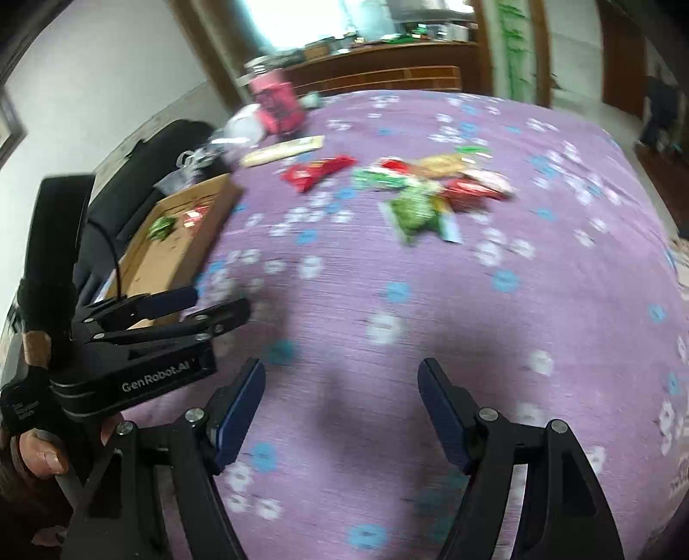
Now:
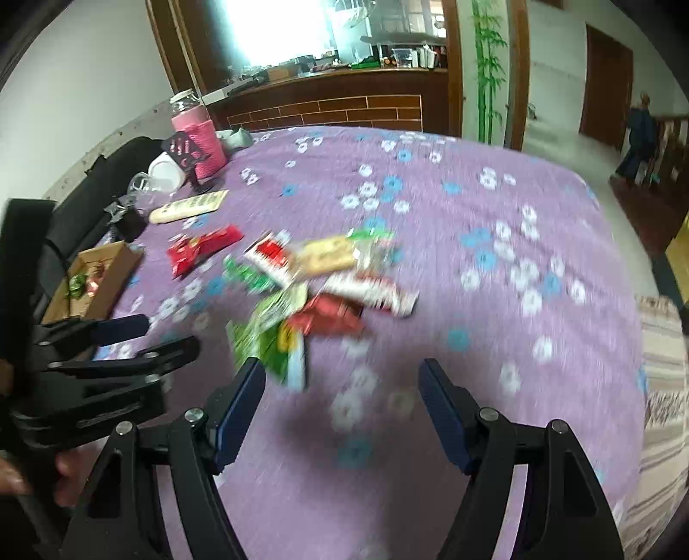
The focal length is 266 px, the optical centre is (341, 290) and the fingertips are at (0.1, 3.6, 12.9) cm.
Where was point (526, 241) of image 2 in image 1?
[573, 163]
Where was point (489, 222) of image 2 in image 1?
[544, 152]
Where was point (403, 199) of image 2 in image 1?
[478, 137]
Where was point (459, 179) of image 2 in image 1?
[516, 125]
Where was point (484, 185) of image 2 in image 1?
[535, 129]
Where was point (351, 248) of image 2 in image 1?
[458, 159]
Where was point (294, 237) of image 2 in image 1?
[405, 158]
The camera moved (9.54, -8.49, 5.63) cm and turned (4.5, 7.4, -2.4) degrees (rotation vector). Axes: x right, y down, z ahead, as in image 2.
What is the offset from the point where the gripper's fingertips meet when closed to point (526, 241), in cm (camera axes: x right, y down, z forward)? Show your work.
Match in image 1: (573, 163)
Lens distortion: too large to triangulate
Depth ≈ 20.0 cm
Right of the camera ≈ 17.2 cm
Down from the camera ≈ -4.6 cm
Offset = (right, down, depth) - fingertips = (17.2, -4.6, 20.0) - (0.1, 3.6, 12.9) = (17.1, -8.2, 7.1) cm
Between the fingers? no
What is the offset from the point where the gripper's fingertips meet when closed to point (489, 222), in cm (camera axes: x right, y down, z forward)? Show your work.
Match in image 1: (544, 152)
Lens distortion: too large to triangulate
Depth ≈ 22.8 cm
Right of the camera ≈ 14.7 cm
Down from the camera ≈ -6.8 cm
Offset = (right, down, depth) - fingertips = (14.7, -6.8, 22.8) - (0.1, 3.6, 12.9) = (14.6, -10.4, 9.9) cm
Between the fingers? no
